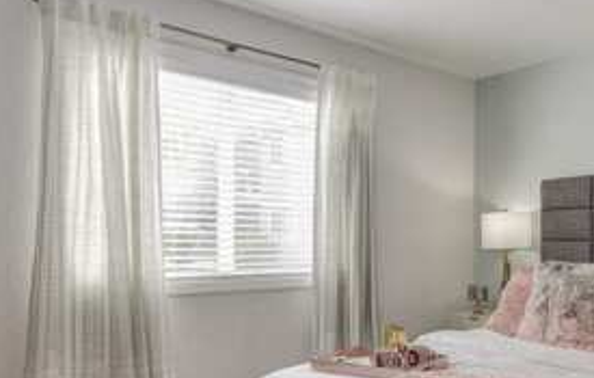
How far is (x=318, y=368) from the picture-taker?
91.5 inches

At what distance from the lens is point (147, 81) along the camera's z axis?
3228 millimetres

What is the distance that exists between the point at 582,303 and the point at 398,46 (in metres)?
2.20

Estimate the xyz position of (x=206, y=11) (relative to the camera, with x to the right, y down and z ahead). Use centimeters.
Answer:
(-43, -94, 348)

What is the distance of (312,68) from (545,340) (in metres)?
2.16

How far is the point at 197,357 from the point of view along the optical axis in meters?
3.34

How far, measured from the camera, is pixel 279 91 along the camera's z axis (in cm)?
366

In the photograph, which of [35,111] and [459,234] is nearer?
[35,111]

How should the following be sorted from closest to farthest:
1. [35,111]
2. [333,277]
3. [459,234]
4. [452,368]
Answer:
[452,368]
[35,111]
[333,277]
[459,234]

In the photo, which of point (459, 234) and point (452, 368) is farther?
point (459, 234)

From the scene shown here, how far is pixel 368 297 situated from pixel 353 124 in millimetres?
1105

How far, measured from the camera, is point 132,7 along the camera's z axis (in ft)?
10.7

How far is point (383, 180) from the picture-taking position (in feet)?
13.1

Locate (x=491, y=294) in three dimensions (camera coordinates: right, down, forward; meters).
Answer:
(1.47, 0.80, 4.11)

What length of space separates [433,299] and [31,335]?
8.00ft

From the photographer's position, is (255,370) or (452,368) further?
(255,370)

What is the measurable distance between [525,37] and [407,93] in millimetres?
928

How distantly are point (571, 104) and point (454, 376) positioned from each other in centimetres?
249

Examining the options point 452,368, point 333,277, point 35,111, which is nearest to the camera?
point 452,368

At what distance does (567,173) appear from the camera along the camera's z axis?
3.65 meters

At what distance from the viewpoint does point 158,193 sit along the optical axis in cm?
320

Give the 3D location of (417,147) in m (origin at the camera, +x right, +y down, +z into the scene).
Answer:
(0.89, -0.29, 4.13)

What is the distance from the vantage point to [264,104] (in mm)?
3642
